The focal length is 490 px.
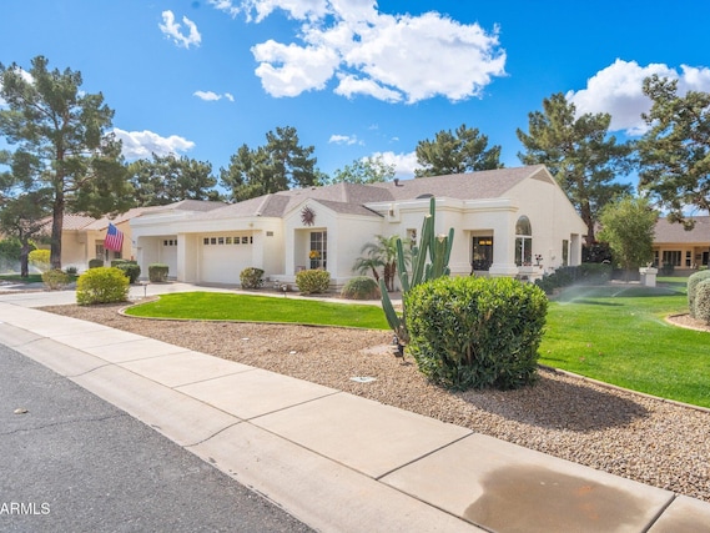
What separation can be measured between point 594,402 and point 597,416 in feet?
1.52

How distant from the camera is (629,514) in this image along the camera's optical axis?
11.2 ft

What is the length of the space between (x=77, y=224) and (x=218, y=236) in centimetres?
2167

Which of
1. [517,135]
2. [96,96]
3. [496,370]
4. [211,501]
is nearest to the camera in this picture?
[211,501]

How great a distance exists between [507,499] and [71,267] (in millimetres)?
40132

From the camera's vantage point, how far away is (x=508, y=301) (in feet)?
19.0

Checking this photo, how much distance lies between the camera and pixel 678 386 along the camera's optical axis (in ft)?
20.7

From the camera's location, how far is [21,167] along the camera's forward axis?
91.6ft

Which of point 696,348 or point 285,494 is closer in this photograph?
point 285,494

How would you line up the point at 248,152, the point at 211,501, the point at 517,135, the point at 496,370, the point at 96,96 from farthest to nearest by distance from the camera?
the point at 248,152 > the point at 517,135 > the point at 96,96 > the point at 496,370 > the point at 211,501

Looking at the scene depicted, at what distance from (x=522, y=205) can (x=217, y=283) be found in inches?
619

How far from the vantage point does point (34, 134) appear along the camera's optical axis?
2837 cm

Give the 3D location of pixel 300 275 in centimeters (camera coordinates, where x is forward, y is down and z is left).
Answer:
(1993, 35, 223)

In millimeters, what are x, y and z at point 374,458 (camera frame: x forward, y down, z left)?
(4358, 1710, -178)

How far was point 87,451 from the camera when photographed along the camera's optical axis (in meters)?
4.66

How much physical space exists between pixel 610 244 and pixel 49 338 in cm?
2794

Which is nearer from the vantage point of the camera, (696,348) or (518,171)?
(696,348)

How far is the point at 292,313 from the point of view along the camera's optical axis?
542 inches

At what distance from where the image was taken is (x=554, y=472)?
4067 millimetres

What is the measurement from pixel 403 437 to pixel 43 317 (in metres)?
12.4

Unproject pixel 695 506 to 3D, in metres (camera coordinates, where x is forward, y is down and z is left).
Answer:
(3.52, 1.73, -2.46)

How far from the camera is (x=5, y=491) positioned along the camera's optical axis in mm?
3892
